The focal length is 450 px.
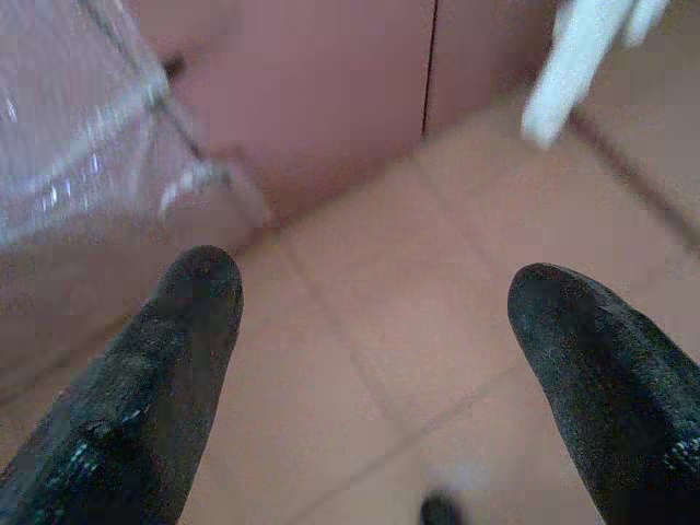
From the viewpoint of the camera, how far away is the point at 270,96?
1.655ft

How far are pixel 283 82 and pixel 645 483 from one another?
508 mm

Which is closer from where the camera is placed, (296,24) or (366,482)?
(296,24)

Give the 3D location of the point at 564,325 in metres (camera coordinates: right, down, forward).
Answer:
(0.039, 0.012, 0.081)

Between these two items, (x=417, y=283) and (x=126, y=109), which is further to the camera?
(x=417, y=283)

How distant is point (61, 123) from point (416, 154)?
63.2cm

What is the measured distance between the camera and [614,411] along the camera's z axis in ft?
0.22

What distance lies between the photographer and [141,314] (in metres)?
0.07

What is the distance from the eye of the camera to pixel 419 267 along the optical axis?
803 millimetres

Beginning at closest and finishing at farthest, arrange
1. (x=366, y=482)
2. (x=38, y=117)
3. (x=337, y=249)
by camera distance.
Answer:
1. (x=38, y=117)
2. (x=366, y=482)
3. (x=337, y=249)

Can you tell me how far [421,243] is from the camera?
816 mm

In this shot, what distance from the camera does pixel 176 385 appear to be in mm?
65

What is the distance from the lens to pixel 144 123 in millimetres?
411

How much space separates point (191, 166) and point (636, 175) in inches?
30.53

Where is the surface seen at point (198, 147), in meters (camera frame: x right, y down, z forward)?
(-0.170, -0.126, 0.492)

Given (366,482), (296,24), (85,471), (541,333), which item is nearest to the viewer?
(85,471)

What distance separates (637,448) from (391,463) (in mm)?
706

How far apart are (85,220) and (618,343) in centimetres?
52.6

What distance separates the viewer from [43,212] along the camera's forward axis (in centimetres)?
43.6

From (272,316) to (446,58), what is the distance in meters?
0.51

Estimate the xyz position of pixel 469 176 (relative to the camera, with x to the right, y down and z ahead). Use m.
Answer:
(0.220, -0.161, 0.845)

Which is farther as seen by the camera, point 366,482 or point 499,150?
point 499,150

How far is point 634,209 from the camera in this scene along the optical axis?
811mm
